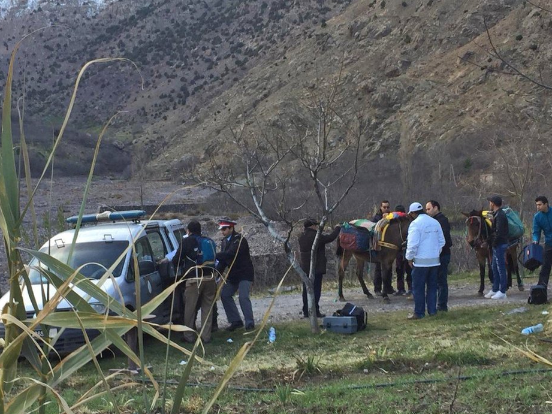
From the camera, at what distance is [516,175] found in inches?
990

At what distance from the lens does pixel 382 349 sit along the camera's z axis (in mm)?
8390

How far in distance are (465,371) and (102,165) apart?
220ft

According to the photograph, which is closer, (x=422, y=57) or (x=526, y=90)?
(x=526, y=90)

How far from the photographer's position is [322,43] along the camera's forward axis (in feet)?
235

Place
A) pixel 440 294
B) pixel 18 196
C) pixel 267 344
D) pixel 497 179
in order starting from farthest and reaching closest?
1. pixel 497 179
2. pixel 440 294
3. pixel 267 344
4. pixel 18 196

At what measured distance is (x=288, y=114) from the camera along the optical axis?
52.6 m

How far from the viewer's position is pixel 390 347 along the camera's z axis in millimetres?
8679

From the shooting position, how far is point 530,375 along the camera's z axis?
6296 mm

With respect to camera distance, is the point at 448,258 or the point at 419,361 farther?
the point at 448,258

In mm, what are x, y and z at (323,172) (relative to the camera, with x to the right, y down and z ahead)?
(2582, -1863, 39661)

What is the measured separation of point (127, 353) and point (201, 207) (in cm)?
4706

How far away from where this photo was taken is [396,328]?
1033cm

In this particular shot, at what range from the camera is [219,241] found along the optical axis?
3356 cm

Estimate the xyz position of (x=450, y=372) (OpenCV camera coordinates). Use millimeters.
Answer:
(1681, 1594, 6999)

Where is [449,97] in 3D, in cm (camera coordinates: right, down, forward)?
(1303, -822, 5452)

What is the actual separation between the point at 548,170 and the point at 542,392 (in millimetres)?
33212

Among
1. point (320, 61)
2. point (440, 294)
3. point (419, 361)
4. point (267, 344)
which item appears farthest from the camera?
point (320, 61)

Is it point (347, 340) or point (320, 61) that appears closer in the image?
point (347, 340)

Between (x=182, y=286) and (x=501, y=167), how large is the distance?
3358 cm

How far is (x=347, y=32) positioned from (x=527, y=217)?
46327mm

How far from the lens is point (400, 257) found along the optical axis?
553 inches

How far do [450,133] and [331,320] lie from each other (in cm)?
4271
